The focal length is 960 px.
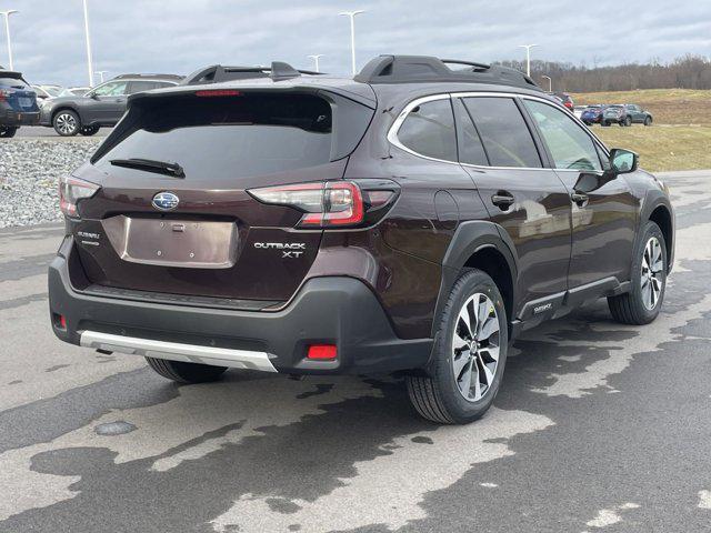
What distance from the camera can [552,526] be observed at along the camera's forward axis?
3.53 metres

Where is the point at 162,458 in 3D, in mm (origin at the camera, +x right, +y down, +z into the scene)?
(-870, 865, 4332)

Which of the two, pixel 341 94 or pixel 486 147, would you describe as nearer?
pixel 341 94

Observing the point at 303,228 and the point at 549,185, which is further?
the point at 549,185

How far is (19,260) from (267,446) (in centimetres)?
738

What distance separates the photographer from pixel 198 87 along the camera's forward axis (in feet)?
14.9

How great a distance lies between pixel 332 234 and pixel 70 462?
5.17 feet

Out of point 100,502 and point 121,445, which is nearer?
point 100,502

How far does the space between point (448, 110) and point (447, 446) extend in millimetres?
1749

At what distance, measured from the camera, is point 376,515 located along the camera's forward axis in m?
3.66

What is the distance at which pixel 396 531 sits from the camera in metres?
3.51

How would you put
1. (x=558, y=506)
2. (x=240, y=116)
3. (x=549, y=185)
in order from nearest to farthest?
(x=558, y=506) < (x=240, y=116) < (x=549, y=185)

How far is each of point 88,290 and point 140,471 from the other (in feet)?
3.12

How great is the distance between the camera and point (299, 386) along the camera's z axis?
18.0 ft

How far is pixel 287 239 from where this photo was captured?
160 inches

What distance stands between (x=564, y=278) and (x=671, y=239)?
215cm

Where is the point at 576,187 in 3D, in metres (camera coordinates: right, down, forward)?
(1.35, -0.49, 5.86)

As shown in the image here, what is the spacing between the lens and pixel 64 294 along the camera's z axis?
4641 millimetres

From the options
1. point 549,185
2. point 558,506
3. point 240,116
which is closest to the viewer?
point 558,506

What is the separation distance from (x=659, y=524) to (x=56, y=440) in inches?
109

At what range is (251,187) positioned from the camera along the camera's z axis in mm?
4105

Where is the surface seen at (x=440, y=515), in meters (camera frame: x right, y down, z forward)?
(0.32, 0.95, 3.65)

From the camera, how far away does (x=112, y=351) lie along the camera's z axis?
4508 mm
